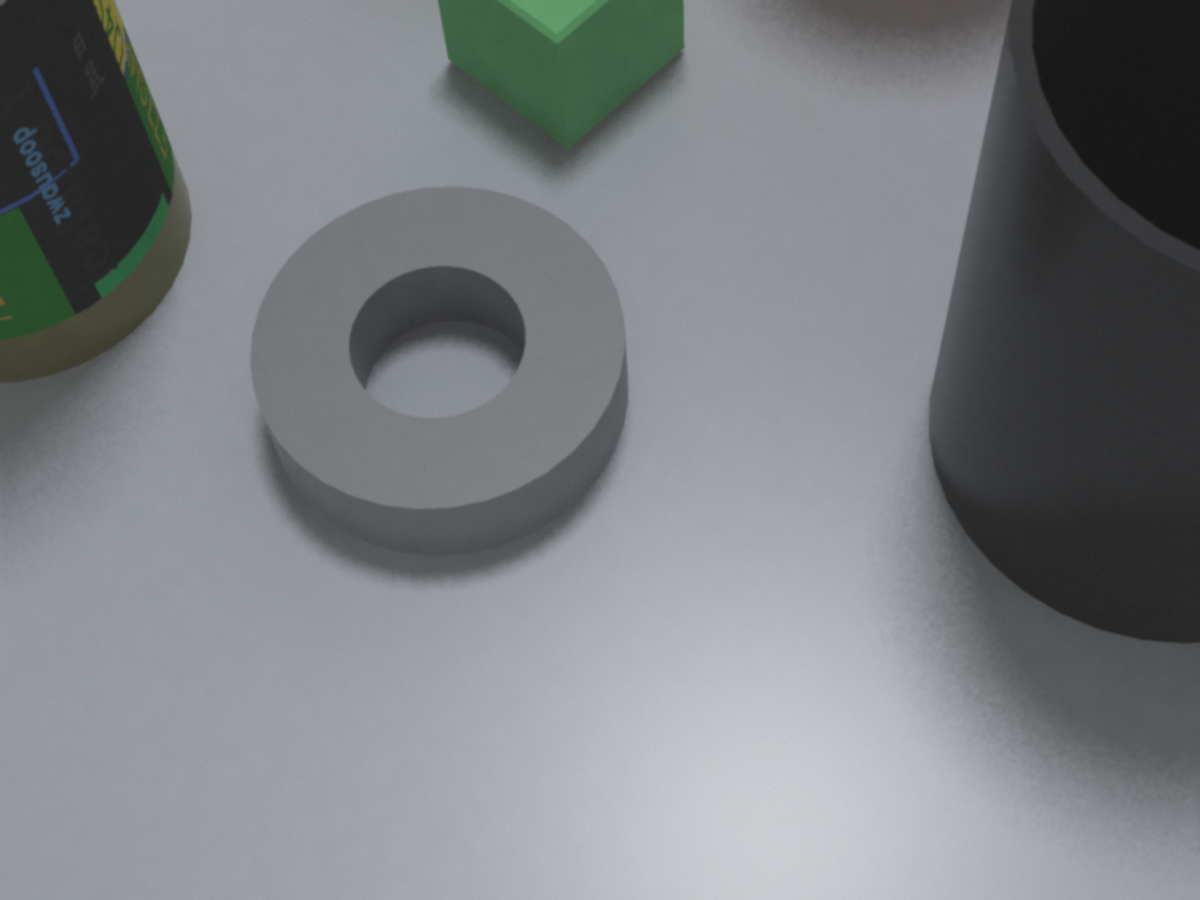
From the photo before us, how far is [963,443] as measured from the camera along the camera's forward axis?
33.2 cm

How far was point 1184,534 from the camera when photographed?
0.303 metres

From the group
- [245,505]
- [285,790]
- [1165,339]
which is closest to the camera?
[1165,339]

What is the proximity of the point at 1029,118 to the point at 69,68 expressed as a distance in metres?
0.159

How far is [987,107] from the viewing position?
394mm

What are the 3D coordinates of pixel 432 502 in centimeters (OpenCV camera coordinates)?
(-2.9, 0.9, 33.6)

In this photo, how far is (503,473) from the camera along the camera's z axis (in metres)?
0.338

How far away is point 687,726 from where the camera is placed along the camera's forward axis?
335mm

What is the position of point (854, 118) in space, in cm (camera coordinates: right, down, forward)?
(5.1, -6.7, 39.4)

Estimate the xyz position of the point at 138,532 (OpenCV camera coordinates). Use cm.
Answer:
(-8.4, 1.5, 35.8)

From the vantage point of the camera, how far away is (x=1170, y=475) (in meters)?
0.289

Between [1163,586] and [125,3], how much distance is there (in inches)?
9.71

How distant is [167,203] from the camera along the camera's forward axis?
1.221 ft

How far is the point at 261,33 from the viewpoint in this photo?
1.351ft

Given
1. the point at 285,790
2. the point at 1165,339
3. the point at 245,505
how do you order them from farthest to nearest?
1. the point at 245,505
2. the point at 285,790
3. the point at 1165,339

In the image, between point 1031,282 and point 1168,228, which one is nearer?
point 1031,282

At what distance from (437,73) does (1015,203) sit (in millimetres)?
166

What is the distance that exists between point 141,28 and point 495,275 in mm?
112

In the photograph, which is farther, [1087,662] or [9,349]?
[9,349]

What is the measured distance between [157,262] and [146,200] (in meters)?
0.016

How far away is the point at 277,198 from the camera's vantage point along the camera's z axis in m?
0.392

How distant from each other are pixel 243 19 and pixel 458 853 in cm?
18.8

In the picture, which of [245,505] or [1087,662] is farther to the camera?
[245,505]
